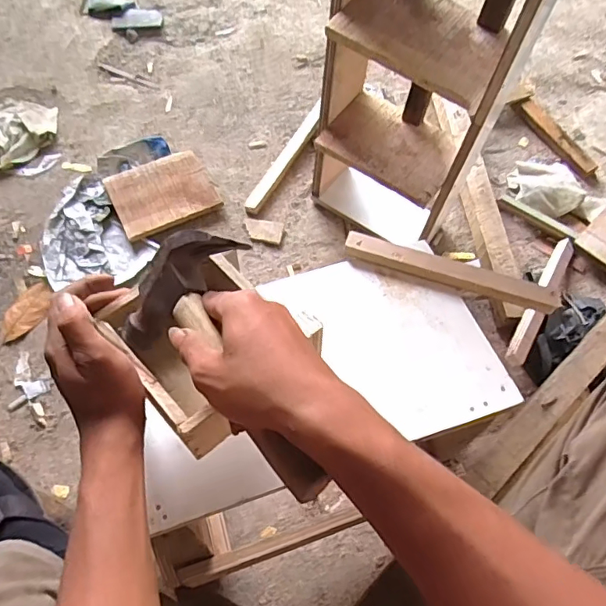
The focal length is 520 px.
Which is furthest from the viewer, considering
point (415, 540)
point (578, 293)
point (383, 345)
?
point (578, 293)

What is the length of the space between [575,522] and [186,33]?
123.6 centimetres

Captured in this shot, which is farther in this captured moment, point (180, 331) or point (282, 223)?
point (282, 223)

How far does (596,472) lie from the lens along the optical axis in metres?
0.392

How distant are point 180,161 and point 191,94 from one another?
209 mm

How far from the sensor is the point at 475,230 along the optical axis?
0.916 meters

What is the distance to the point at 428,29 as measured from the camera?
2.072 ft

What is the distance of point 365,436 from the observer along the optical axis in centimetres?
27.5

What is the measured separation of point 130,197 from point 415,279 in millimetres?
582

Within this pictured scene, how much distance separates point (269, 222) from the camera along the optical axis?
951 mm

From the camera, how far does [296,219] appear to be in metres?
0.967

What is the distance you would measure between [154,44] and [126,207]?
48.5 cm

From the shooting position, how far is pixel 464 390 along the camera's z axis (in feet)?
1.754

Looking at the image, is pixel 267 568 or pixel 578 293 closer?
pixel 267 568

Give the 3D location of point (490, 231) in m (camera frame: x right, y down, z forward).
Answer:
(0.321, -0.123, 0.889)

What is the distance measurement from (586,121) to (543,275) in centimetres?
42.4

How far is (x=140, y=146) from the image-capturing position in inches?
39.19

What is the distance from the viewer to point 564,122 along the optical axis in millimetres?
1090

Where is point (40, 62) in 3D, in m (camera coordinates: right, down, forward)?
(-0.575, -0.529, 1.137)

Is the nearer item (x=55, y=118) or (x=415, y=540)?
(x=415, y=540)

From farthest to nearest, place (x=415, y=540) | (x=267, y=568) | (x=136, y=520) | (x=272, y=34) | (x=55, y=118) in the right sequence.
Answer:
(x=272, y=34), (x=55, y=118), (x=267, y=568), (x=136, y=520), (x=415, y=540)

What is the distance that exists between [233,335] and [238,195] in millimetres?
708

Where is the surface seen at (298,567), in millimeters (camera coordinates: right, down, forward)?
(-6, 353, 691)
